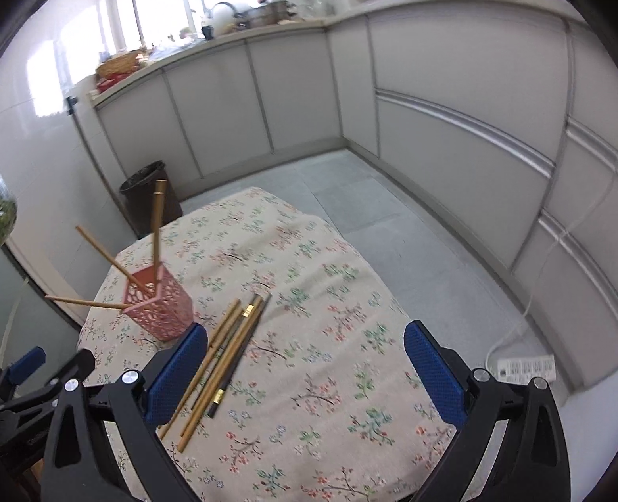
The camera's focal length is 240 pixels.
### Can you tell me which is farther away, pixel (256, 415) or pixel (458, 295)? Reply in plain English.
Pixel (458, 295) is the more distant one.

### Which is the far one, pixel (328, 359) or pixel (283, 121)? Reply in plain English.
I'd go with pixel (283, 121).

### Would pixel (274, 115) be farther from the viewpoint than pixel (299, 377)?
yes

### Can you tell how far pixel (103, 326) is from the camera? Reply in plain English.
358 millimeters from the camera.

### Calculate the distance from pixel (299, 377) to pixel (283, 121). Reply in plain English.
It comes to 1200 millimeters.

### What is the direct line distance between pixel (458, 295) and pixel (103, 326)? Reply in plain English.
That's roughly 877 millimeters.

